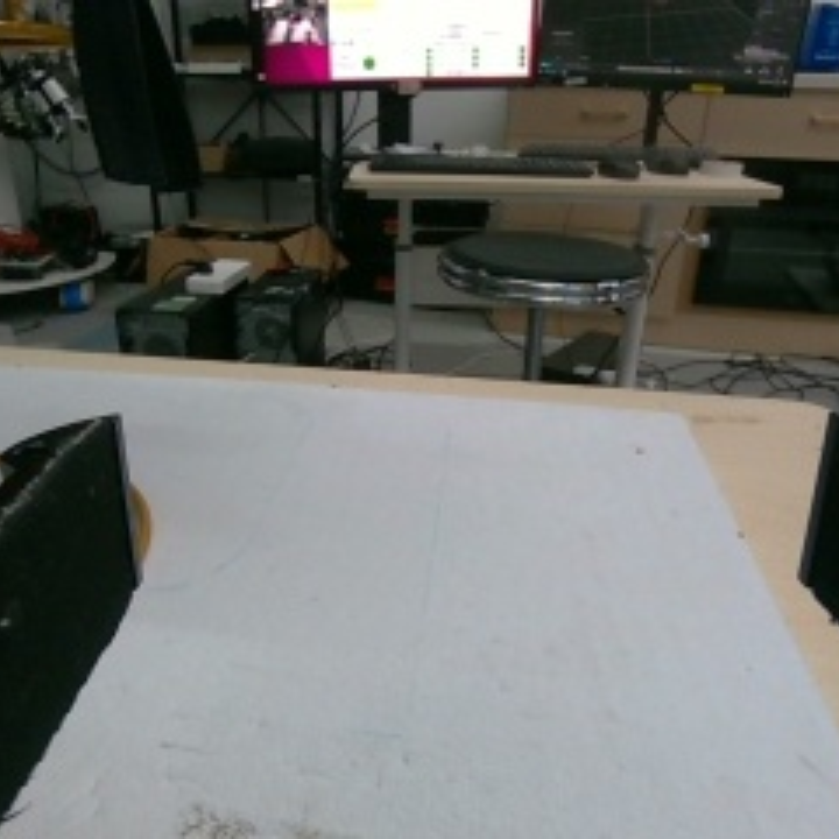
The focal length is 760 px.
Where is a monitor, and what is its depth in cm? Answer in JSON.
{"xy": [651, 43], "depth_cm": 161.4}
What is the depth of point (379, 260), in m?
2.913
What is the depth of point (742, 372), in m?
2.336
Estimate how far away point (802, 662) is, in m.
0.238
